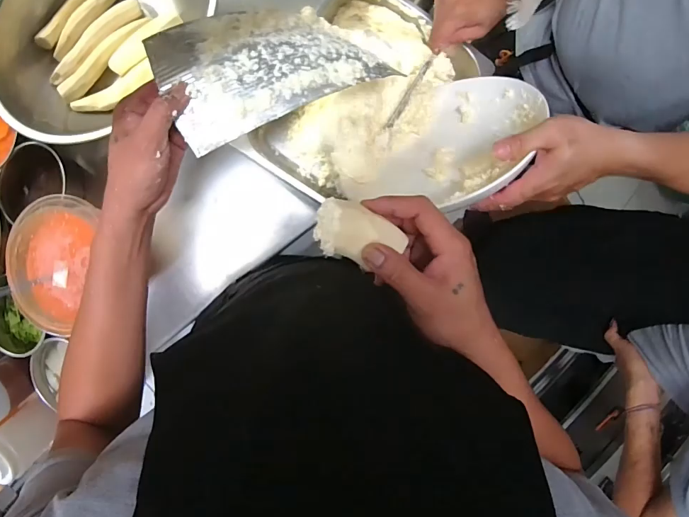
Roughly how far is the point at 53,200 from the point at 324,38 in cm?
34.3

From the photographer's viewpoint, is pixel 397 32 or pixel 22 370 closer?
pixel 22 370

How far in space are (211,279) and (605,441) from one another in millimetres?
1177

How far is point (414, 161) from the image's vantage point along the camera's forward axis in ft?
1.727

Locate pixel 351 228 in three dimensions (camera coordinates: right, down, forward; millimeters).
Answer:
(5, -22, 323)

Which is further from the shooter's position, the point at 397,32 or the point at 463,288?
the point at 397,32

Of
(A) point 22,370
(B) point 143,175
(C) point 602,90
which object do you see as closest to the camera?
(B) point 143,175

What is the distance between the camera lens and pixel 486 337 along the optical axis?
0.344 metres

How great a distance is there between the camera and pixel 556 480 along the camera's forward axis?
22.4 centimetres

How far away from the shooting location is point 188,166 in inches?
23.72

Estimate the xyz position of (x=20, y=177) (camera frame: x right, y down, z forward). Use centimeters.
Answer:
(-45.8, -10.7, 48.2)

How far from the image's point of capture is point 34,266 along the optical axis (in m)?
0.395

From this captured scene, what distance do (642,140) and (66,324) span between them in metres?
0.648

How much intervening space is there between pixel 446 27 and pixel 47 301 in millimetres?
579

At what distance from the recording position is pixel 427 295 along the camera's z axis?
0.325 m

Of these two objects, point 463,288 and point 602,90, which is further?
point 602,90

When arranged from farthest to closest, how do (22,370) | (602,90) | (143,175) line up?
(602,90)
(22,370)
(143,175)

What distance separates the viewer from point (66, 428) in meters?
0.317

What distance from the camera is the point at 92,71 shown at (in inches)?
19.83

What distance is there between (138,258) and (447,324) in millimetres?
274

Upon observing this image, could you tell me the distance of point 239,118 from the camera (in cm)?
34.6

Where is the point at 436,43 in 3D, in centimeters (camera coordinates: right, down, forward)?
(12.1, -27.4, 50.2)

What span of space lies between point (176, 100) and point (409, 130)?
0.331 metres
